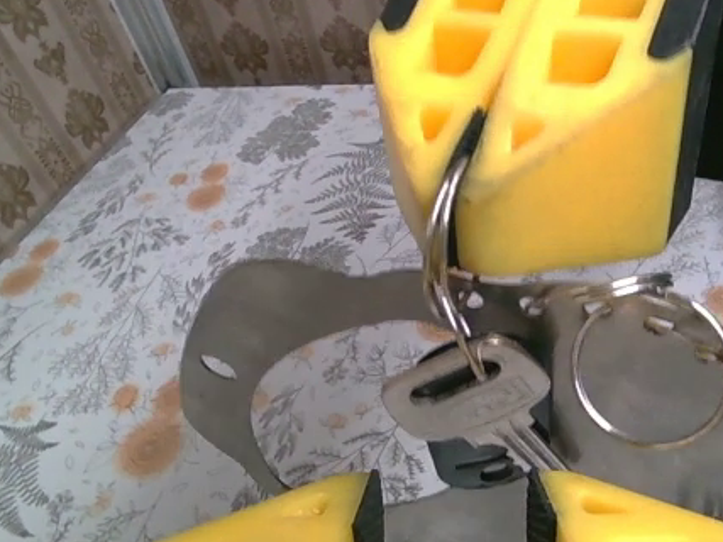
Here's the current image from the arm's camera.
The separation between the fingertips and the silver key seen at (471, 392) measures 2 centimeters.
